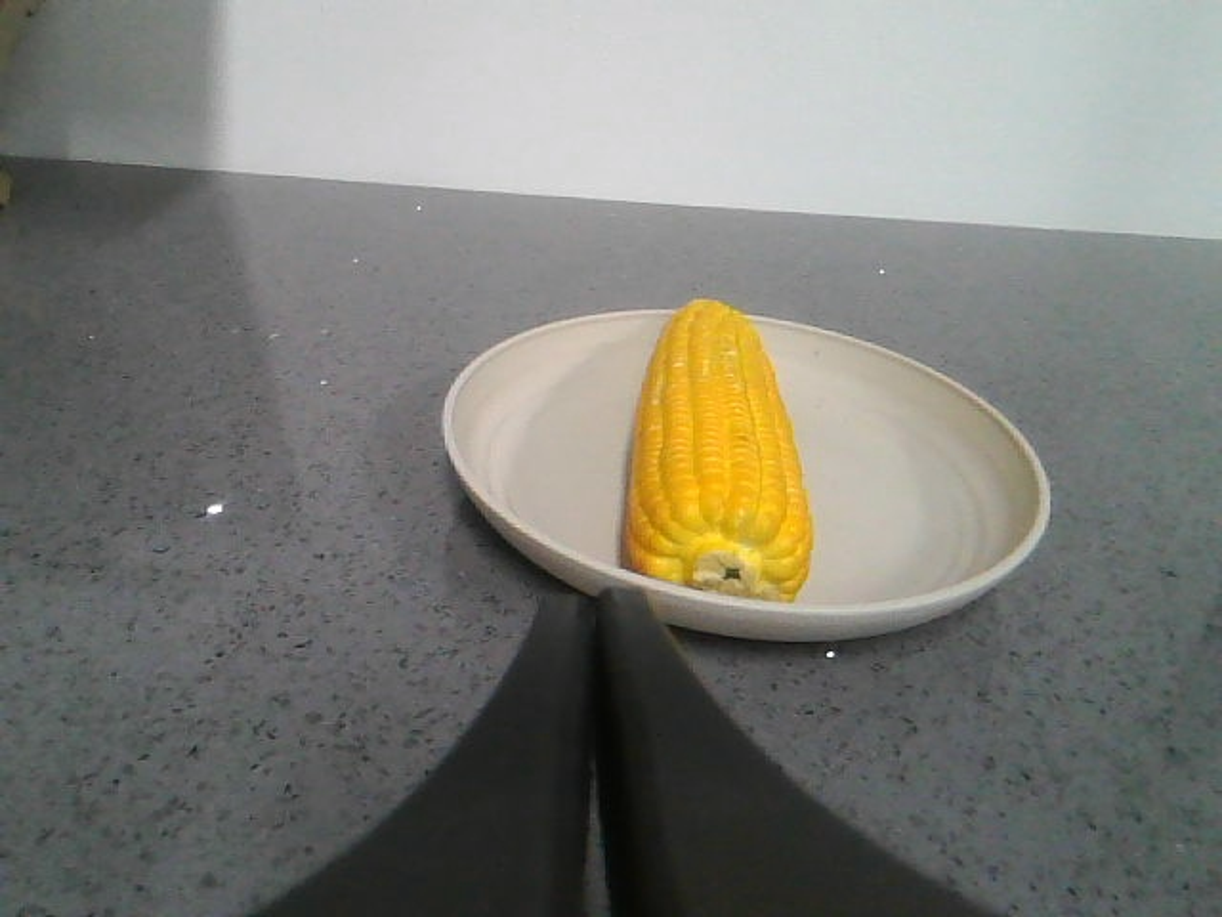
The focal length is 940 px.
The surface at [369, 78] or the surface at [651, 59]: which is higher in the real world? surface at [651, 59]
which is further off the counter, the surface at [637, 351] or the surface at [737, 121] surface at [737, 121]
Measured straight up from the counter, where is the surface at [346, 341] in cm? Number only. 0.0
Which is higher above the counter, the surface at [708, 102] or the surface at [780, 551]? surface at [708, 102]
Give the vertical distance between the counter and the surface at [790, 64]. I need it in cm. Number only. 9.4
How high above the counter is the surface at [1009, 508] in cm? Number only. 2.0
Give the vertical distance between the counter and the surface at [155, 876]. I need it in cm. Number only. 0.0
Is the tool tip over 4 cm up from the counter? Yes
